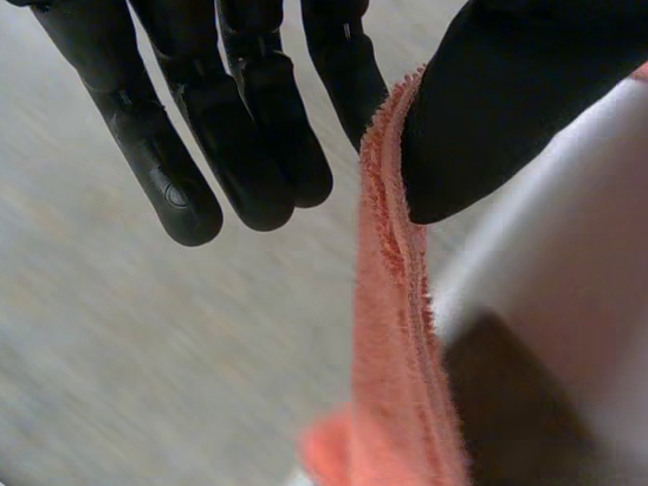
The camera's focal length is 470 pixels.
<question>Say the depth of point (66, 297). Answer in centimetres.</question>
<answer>56 cm from the camera.</answer>
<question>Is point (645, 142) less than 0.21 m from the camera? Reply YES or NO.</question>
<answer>NO</answer>
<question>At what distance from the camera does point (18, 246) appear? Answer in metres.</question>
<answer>0.55 m, roughly.</answer>
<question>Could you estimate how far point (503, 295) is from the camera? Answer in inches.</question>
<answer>Somewhere near 18 in.</answer>
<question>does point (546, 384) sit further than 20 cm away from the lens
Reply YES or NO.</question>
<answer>YES</answer>
